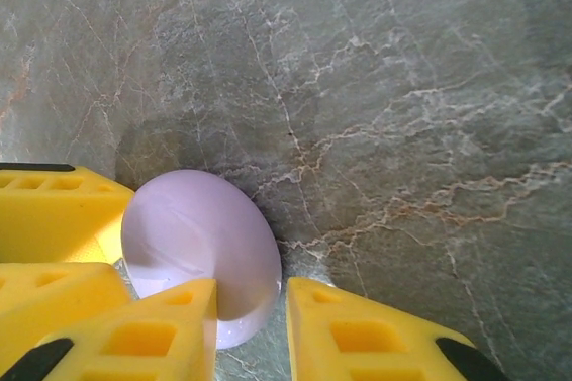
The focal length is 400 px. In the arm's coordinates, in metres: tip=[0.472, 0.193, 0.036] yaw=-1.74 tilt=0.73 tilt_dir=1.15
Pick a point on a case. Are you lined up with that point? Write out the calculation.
Case: pixel (192, 241)
Where the gripper would land, going straight down: (254, 294)
Error right in the image ≈ -0.014 m
Error up in the image ≈ 0.012 m
Image right, in the arm's axes = (cos(yaw), sin(yaw)) = (cos(-1.74), sin(-1.74)) = (-0.168, -0.986)
Image up, in the arm's axes = (-sin(yaw), cos(yaw)) = (0.986, -0.168)
Move = error right × image right + error up × image up = -0.014 × (-0.168, -0.986) + 0.012 × (0.986, -0.168) = (0.014, 0.012) m
New position = tip + move = (0.472, 0.193) + (0.014, 0.012) = (0.486, 0.205) m
Distance to move = √(0.014² + 0.012²) = 0.018 m
Lined up (within 0.02 m)? 0.018 < 0.02, so yes
